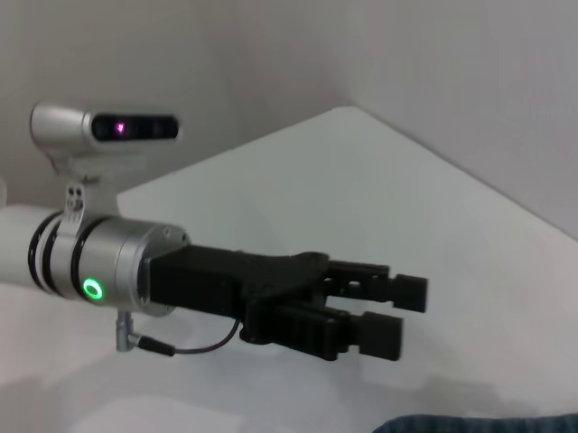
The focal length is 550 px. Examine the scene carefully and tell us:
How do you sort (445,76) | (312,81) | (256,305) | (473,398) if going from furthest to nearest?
1. (312,81)
2. (445,76)
3. (473,398)
4. (256,305)

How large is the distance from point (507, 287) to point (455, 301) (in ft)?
0.149

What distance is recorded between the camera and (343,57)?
0.737 m

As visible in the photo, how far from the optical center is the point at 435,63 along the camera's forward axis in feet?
1.816

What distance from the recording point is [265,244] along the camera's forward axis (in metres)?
0.592

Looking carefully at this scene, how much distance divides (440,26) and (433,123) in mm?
124

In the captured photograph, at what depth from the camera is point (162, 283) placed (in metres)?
0.320

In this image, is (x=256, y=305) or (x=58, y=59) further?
(x=58, y=59)

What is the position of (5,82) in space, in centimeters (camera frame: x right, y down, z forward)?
(-53.4, -25.0, 102.0)

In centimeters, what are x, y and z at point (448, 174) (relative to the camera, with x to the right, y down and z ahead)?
(17.3, -4.9, 62.0)

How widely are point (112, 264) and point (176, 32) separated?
0.937m

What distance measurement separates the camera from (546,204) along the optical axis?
0.504 m

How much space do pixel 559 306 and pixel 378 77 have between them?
355 millimetres

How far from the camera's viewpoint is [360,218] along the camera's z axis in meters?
0.592

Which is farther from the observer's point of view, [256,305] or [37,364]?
[37,364]

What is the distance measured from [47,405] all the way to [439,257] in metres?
0.375

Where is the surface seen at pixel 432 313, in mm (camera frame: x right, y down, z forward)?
(116, 81, 464)

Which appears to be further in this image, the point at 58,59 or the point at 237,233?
the point at 58,59

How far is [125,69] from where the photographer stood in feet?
3.746

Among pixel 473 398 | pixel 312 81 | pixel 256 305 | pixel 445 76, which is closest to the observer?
pixel 256 305

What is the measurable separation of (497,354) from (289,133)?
46.6cm

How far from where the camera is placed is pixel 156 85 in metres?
1.191

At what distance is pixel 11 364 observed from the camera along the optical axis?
0.532 m
